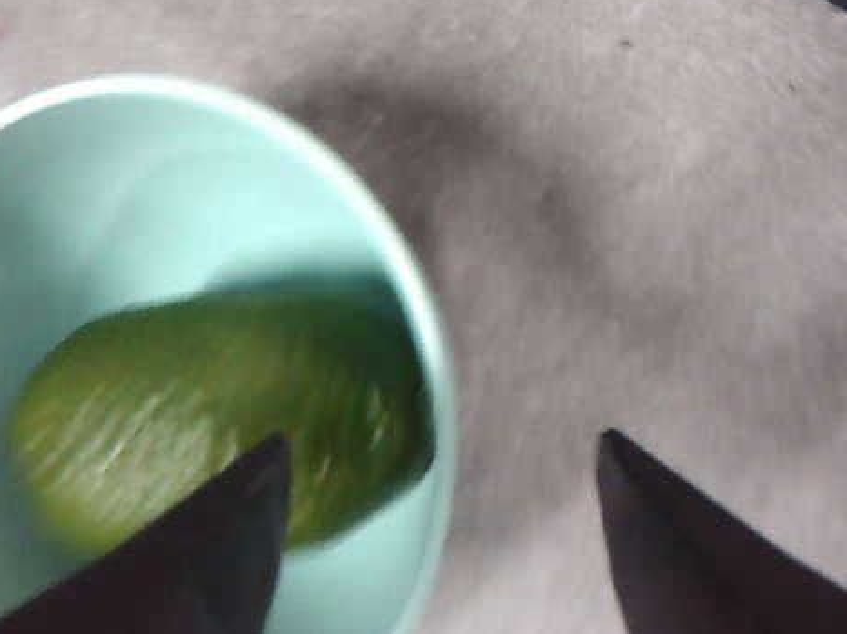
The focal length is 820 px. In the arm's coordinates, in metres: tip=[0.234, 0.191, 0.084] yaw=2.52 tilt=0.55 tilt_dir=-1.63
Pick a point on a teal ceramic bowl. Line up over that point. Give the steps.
Teal ceramic bowl: at (108, 193)
Going straight down, the gripper lands at: (453, 456)
Error right in the image: about -0.080 m
Error up in the image: about 0.047 m
Image right, in the arm's axes = (cos(yaw), sin(yaw)) = (cos(2.52), sin(2.52)) = (-0.813, 0.582)
Image up, in the arm's axes = (-sin(yaw), cos(yaw)) = (-0.582, -0.813)
Move = error right * image right + error up * image up = -0.080 * (-0.813, 0.582) + 0.047 * (-0.582, -0.813) = (0.038, -0.085) m
New position = tip + move = (0.234, 0.191) + (0.038, -0.085) = (0.272, 0.106) m
Distance to move = sqrt(0.038^2 + (-0.085)^2) = 0.093 m
Already lined up (within 0.02 m)? 0.093 >= 0.02, so no
